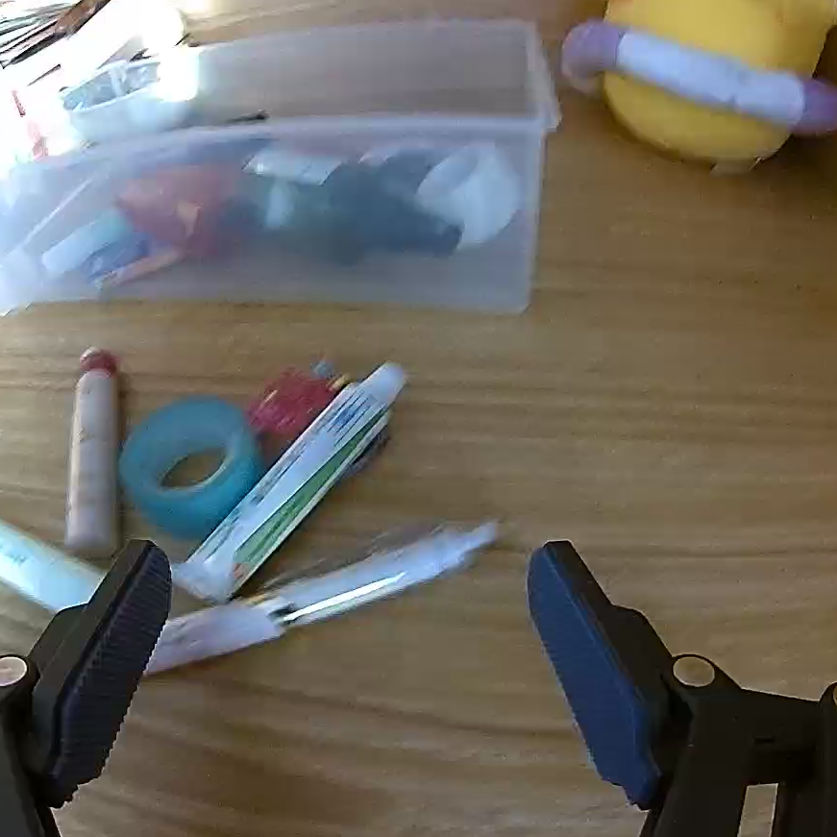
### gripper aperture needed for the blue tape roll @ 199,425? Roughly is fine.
40 millimetres

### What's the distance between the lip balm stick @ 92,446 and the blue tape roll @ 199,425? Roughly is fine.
36 millimetres

